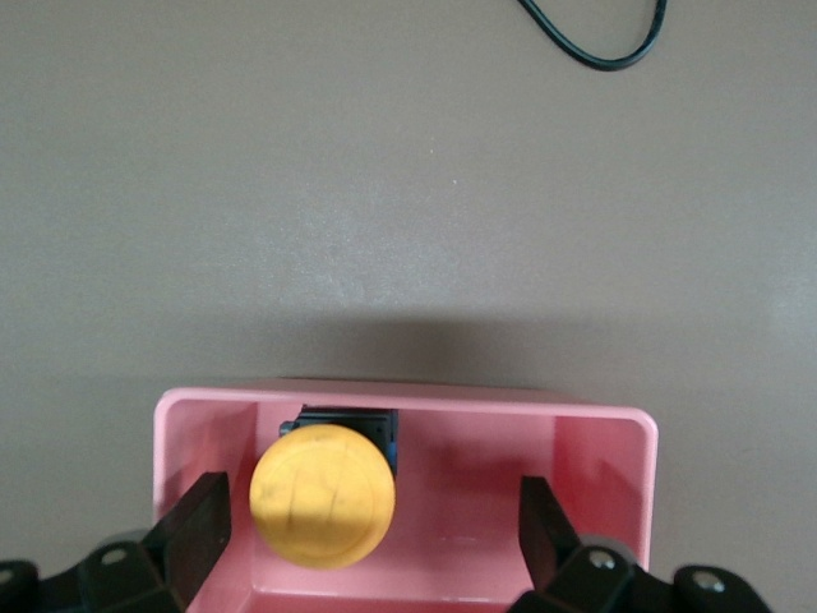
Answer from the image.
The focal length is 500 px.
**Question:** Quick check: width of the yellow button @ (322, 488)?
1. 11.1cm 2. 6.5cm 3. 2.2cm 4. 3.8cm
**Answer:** 4. 3.8cm

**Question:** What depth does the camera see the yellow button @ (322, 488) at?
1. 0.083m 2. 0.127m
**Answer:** 2. 0.127m

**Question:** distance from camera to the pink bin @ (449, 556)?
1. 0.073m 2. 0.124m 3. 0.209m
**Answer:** 3. 0.209m

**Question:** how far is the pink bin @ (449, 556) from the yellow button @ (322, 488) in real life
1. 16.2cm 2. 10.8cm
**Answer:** 2. 10.8cm

